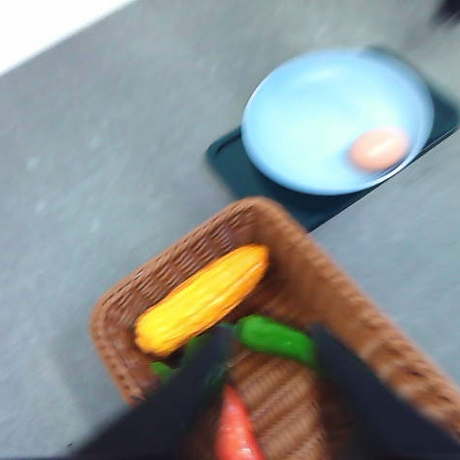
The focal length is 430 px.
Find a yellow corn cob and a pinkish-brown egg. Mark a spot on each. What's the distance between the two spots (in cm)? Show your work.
Yellow corn cob: pixel (209, 294), depth ≈ 37.8 cm
Pinkish-brown egg: pixel (379, 148), depth ≈ 45.1 cm
Gap in the image plane ≈ 21.8 cm
Depth gap = 45.1 - 37.8 = 7.3 cm
Total distance = sqrt(gap in the image plane^2 + depth gap^2) = sqrt(21.8^2 + 7.3^2) = 23.0 cm
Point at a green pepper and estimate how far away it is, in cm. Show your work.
Position in the image: (260, 334)
Edge pixels: (274, 354), (283, 324)
Size in the image = sqrt((283 - 274)^2 + (354 - 324)^2) = 31 px
Physical size ≈ 2.5 cm
Distance = focal length * physical size / size in the image = 430 * 2.5 / 31 = 34.7 cm
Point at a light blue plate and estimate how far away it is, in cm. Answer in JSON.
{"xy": [324, 98], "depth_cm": 53.4}
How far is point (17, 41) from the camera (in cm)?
63.5
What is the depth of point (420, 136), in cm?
46.6
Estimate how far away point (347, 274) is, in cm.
42.9
